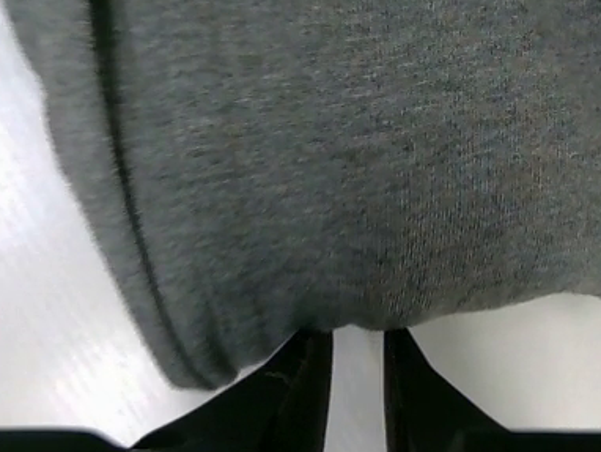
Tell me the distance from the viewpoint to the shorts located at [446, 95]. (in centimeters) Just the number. 10.3
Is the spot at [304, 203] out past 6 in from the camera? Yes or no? no
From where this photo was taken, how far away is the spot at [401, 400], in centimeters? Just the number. 9.1
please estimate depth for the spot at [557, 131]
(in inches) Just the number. 4.2
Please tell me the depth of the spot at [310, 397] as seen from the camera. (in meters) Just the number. 0.105
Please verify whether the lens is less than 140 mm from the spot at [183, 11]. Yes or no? yes
